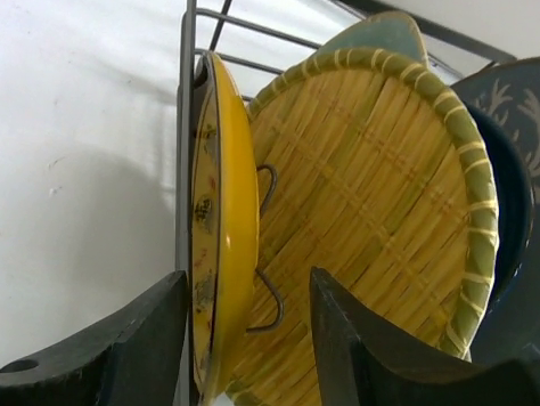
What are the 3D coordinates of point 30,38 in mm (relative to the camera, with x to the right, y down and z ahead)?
(-146, -100, 274)

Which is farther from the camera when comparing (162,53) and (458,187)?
(162,53)

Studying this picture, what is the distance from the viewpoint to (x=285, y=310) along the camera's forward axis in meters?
0.212

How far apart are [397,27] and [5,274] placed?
0.227 m

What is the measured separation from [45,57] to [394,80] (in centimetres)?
21.1

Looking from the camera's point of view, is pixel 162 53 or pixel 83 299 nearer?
pixel 83 299

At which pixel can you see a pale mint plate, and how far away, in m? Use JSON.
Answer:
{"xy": [383, 31], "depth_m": 0.211}

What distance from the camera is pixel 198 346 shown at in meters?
0.143

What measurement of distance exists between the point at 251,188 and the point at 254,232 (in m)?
0.013

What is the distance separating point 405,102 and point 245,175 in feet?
0.269

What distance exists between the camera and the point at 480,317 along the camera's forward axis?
0.456 ft

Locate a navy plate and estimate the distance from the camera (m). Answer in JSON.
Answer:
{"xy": [510, 213], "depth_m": 0.190}

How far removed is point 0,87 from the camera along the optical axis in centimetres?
25.6

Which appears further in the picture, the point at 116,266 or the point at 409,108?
the point at 116,266

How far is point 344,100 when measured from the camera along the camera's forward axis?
20.5 cm

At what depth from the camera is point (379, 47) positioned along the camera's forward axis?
0.210 m

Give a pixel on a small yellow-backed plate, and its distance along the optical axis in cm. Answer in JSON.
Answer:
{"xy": [219, 230], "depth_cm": 12.8}

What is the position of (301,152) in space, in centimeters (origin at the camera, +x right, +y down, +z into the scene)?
(1.5, -2.5, 22.5)

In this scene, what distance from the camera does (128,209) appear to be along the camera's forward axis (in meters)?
0.270

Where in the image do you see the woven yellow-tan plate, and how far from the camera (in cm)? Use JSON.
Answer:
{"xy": [377, 196], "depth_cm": 18.6}

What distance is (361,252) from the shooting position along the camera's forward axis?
188mm
